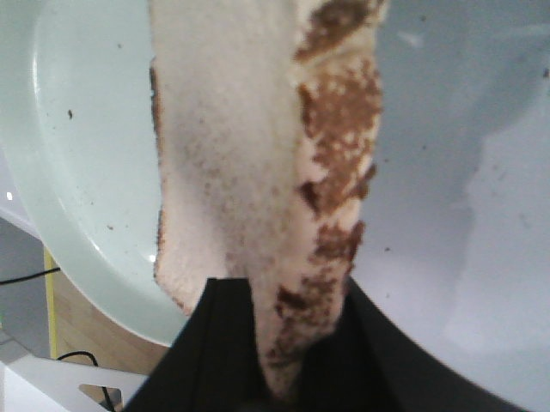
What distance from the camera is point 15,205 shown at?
27.4cm

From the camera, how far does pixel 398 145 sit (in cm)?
13.0

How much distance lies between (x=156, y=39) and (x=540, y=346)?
0.484 ft

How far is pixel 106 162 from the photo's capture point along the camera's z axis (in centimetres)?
20.3

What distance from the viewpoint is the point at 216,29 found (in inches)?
4.00

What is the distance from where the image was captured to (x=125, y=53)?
0.578 ft

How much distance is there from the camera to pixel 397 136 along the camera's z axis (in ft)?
0.425

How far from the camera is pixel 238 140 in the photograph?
102 millimetres

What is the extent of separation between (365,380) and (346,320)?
0.014 metres

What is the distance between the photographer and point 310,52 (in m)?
0.067

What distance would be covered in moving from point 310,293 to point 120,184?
0.149m

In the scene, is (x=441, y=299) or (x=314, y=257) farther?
(x=441, y=299)

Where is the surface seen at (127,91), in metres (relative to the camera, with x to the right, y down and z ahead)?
(-0.062, -0.045, 0.182)

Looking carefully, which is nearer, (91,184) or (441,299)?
(441,299)

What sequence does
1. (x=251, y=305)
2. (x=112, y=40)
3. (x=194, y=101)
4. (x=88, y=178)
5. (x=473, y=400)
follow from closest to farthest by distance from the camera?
1. (x=473, y=400)
2. (x=251, y=305)
3. (x=194, y=101)
4. (x=112, y=40)
5. (x=88, y=178)

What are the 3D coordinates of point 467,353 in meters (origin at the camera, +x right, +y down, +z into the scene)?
(0.063, 0.051, 0.138)

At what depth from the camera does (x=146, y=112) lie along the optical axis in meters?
0.179

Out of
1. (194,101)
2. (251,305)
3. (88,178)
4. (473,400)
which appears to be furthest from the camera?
(88,178)

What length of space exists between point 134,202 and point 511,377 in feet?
0.535

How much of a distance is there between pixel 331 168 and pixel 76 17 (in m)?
0.168

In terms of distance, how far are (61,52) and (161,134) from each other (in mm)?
90

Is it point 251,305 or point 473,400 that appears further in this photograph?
point 251,305

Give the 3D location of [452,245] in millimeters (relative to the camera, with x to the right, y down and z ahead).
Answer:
(55, 15, 131)
